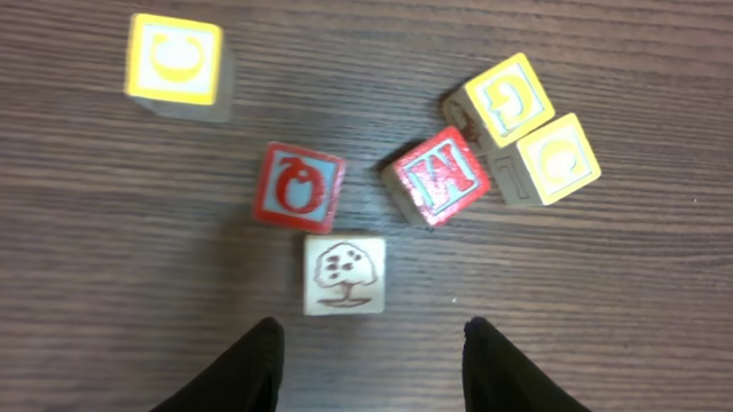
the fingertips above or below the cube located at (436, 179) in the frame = below
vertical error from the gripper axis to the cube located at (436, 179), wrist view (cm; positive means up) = 1.8
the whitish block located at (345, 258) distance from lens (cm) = 14.2
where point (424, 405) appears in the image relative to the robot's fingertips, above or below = below
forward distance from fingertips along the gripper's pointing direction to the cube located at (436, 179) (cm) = 6.5
